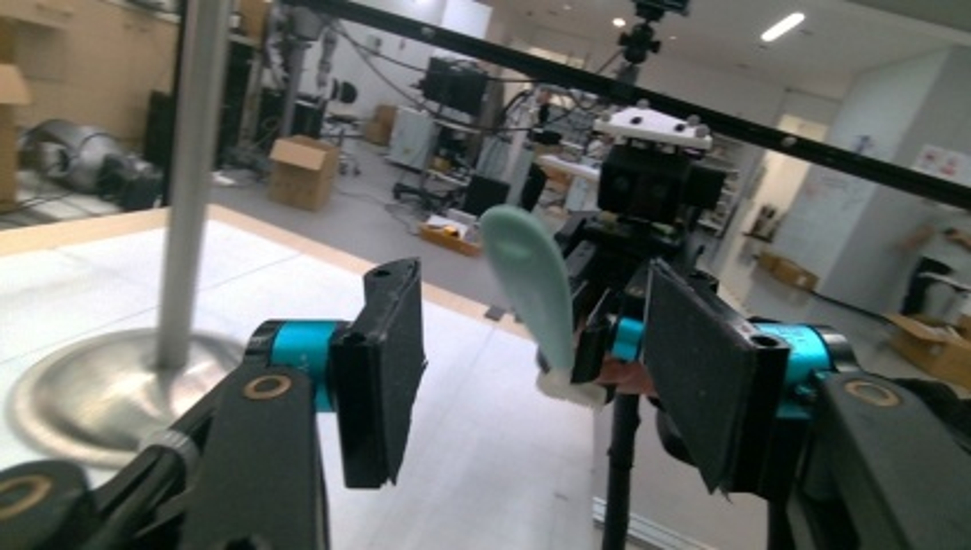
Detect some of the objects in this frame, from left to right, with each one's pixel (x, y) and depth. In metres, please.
- metal pole stand: [92, 402]; 0.287 m
- cardboard box: [303, 173]; 2.822 m
- cardboard box: [379, 134]; 4.430 m
- cardboard box: [385, 115]; 4.390 m
- cardboard box: [436, 234]; 2.969 m
- black computer monitor: [459, 85]; 3.439 m
- black computer monitor: [482, 193]; 3.465 m
- cardboard box: [784, 269]; 4.687 m
- cardboard box: [940, 351]; 3.531 m

